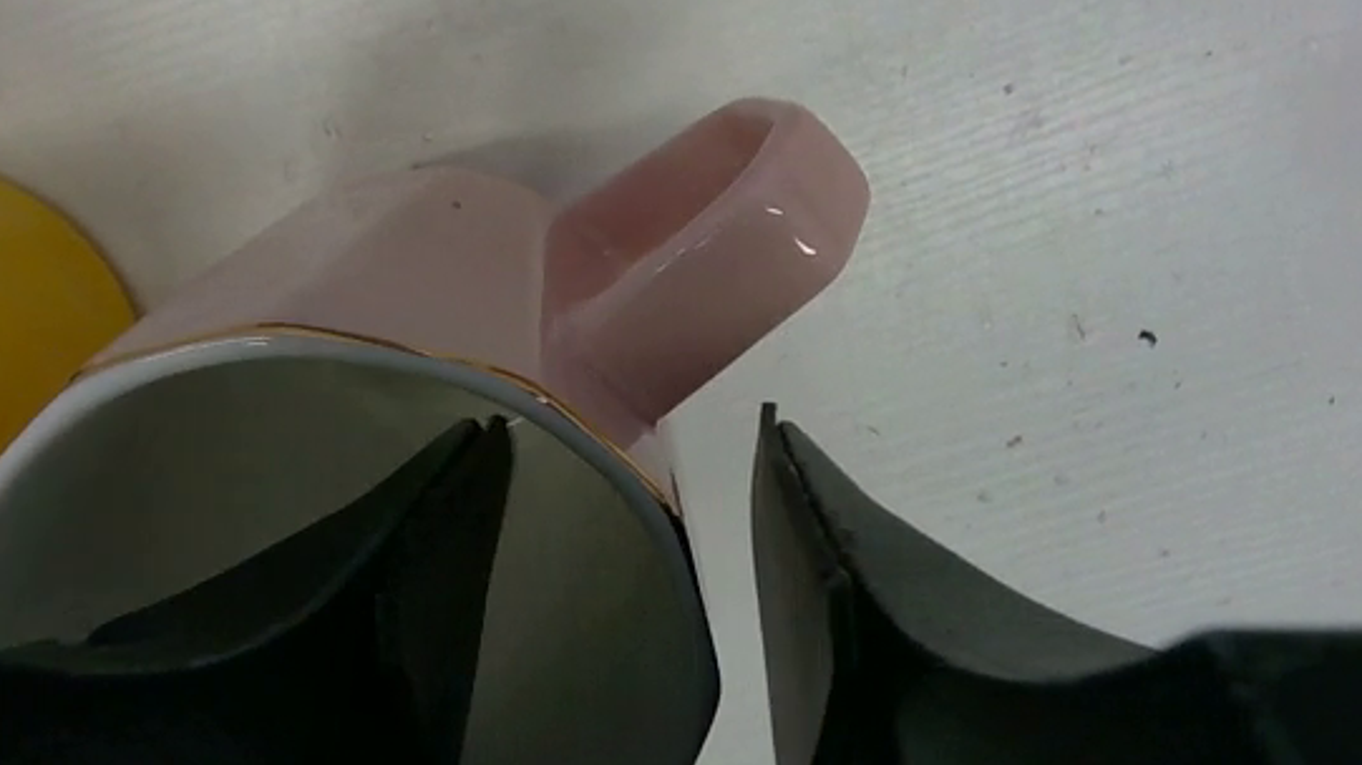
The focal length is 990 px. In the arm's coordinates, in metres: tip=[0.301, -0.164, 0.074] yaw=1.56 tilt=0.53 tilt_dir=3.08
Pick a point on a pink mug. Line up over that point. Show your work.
Pink mug: at (414, 300)
Where the gripper would land: (620, 339)
Offset right in the image ≈ -0.023 m
Offset up in the image ≈ 0.036 m
Image right, in the arm's axes = (cos(yaw), sin(yaw)) = (cos(1.56), sin(1.56)) = (0.011, 1.000)
Image up, in the arm's axes = (-sin(yaw), cos(yaw)) = (-1.000, 0.011)
Move = offset right × image right + offset up × image up = -0.023 × (0.011, 1.000) + 0.036 × (-1.000, 0.011) = (-0.036, -0.023) m
Target = tip + move = (0.301, -0.164) + (-0.036, -0.023) = (0.265, -0.187) m
Distance to move = √((-0.036)² + (-0.023)²) = 0.043 m
Lined up before the move (within 0.02 m)? 0.043 ≥ 0.02, so no
